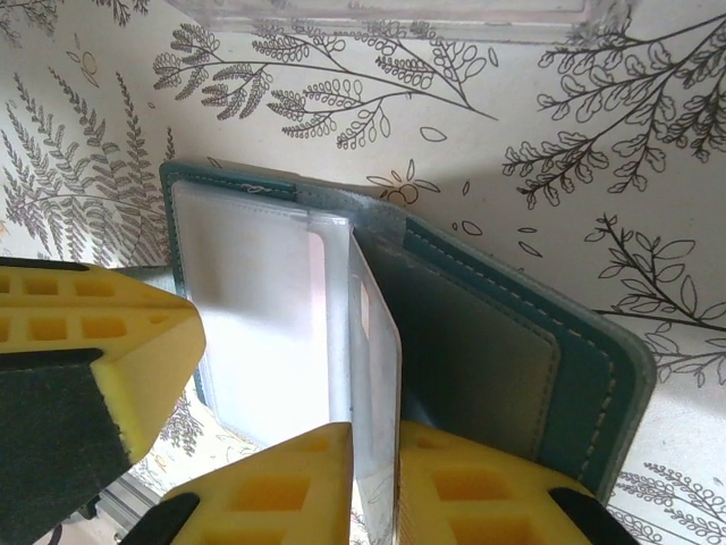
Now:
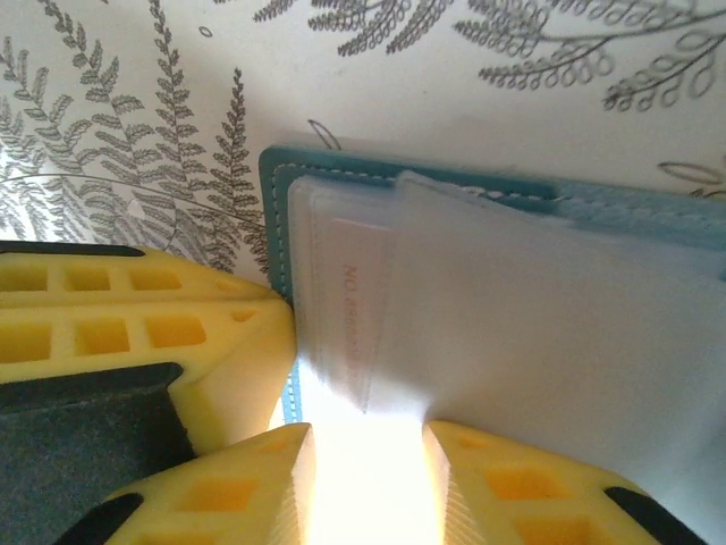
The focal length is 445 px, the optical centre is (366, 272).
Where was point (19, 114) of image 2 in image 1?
[46, 154]
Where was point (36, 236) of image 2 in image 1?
[55, 241]
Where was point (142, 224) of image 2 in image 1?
[121, 227]
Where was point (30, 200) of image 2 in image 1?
[51, 214]
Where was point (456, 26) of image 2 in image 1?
[268, 105]
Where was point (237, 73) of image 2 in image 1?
[169, 129]
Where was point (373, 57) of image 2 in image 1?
[234, 121]
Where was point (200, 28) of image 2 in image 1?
[148, 103]
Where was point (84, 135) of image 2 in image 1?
[85, 168]
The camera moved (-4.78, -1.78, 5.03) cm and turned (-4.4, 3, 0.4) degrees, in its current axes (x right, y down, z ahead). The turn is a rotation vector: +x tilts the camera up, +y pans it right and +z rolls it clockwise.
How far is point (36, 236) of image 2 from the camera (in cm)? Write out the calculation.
Match in image 1: (55, 241)
Lens distortion: small
With the camera's turn undone = (55, 241) rotated by (4.4, -3, -0.4) degrees = (16, 207)
Parallax in y = 207 - 236 = -29 px
Pixels from centre = 207 - 272 = -65 px
Depth = (focal length · move down - pixels from centre · move ahead) / parallax = (445 · (-1.78) - (-65) · 5.03) / (-29) = (-792.1 - (-326.95)) / (-29) = -465.15 / (-29) = 16.0 cm
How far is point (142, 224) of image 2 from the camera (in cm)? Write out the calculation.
Match in image 1: (121, 227)
Lens distortion: small
With the camera's turn undone = (121, 227) rotated by (4.4, -3, -0.4) degrees = (86, 192)
Parallax in x = 86 - 142 = -56 px
Pixels from centre = 86 - 366 = -280 px
Depth = (focal length · move right - pixels from centre · move ahead) / parallax = (445 · (-4.78) - (-280) · 5.03) / (-56) = (-2127.1 - (-1408.4)) / (-56) = -718.7 / (-56) = 12.8 cm
